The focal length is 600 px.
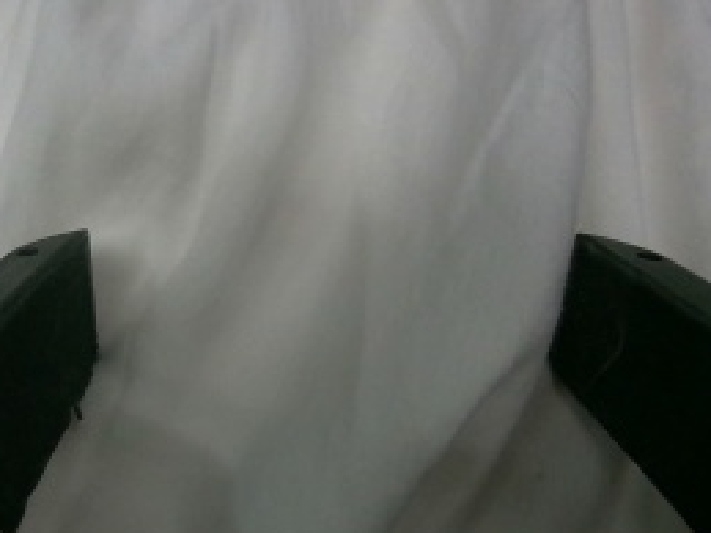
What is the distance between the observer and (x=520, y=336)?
0.099 meters

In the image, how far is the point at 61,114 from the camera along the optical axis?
0.109m

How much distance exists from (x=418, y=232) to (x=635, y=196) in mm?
41

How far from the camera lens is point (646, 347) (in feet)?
0.283

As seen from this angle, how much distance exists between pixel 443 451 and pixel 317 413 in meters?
0.020

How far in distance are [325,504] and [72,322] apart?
0.047m

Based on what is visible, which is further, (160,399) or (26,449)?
(160,399)

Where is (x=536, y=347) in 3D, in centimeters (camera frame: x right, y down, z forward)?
(2.8, 1.3, 10.0)

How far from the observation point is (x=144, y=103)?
4.37 inches

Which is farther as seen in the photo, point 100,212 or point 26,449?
point 100,212

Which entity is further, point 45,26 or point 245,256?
point 45,26

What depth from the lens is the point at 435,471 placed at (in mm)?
95

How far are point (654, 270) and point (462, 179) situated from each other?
0.106 ft

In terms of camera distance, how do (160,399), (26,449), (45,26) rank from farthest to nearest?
1. (45,26)
2. (160,399)
3. (26,449)

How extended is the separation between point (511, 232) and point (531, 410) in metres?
0.029

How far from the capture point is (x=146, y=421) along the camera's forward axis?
0.092 metres

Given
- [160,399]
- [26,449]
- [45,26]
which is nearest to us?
[26,449]

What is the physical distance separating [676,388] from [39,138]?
112mm

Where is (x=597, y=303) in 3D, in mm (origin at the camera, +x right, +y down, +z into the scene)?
(35, 5, 94)

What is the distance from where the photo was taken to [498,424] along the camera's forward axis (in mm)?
98

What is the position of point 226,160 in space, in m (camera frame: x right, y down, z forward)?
(-0.024, -0.020, 0.110)

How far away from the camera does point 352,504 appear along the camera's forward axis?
3.56 inches

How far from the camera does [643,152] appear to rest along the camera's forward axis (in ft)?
0.394
